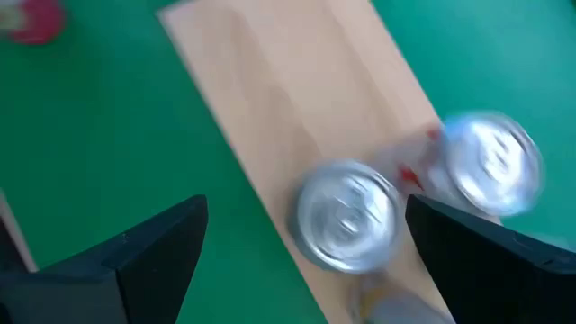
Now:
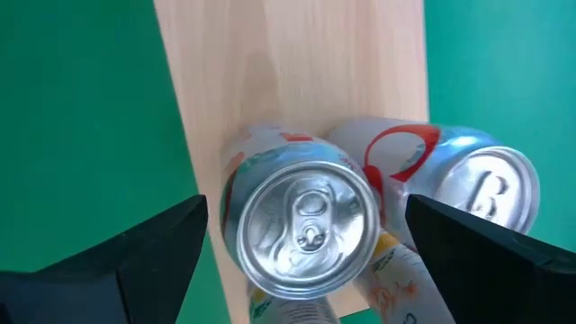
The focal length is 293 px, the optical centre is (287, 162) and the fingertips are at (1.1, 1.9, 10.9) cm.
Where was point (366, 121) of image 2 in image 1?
[391, 140]
